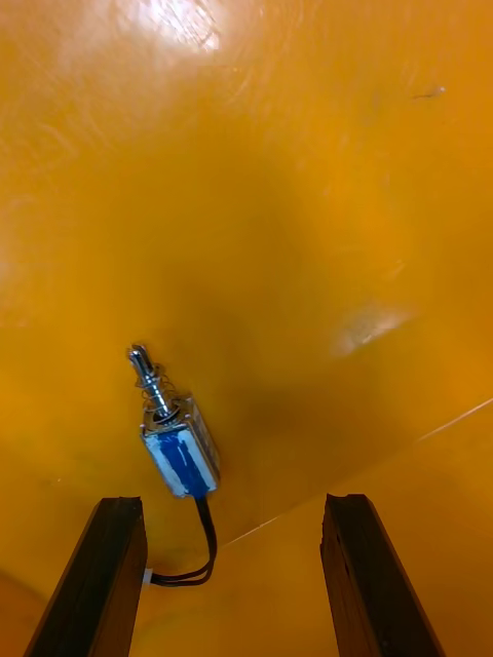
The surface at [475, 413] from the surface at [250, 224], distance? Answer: about 10.1 centimetres
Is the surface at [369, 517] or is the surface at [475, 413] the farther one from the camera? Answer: the surface at [475, 413]
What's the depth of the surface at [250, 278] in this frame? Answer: about 11.1 centimetres
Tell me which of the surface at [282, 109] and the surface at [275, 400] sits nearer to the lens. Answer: the surface at [282, 109]
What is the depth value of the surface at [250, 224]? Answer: about 10.5 centimetres
